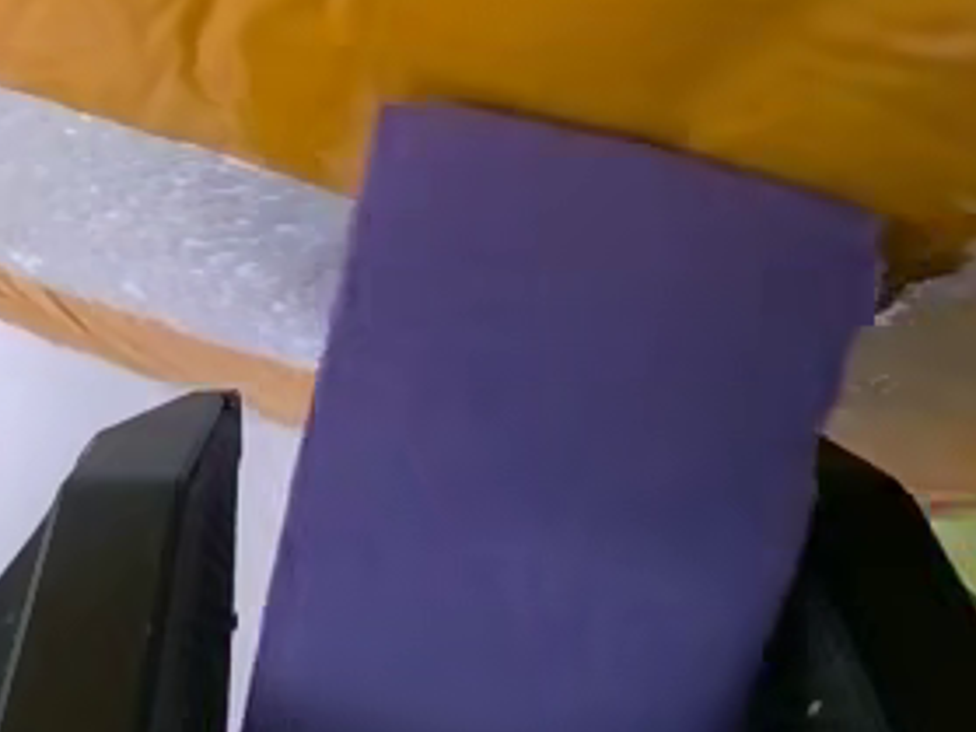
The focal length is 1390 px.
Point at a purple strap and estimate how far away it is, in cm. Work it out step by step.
Position in the image: (543, 572)
Edge pixels: (280, 538), (760, 663)
Size in pixels = √((760 − 280)² + (663 − 538)²) = 496 px
Actual size ≈ 2.6 cm
Depth = focal length × actual size / size in pixels = 1390 × 2.6 / 496 = 7.3 cm
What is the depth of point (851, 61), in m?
0.061
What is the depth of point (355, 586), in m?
0.074
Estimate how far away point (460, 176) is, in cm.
7.1
